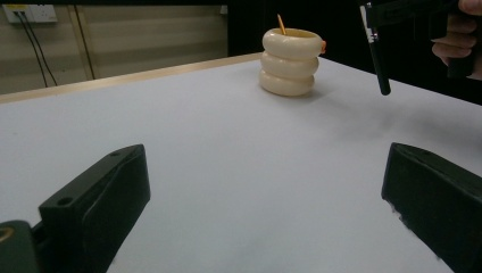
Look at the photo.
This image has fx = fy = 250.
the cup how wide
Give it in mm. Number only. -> 95
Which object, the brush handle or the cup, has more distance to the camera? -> cup
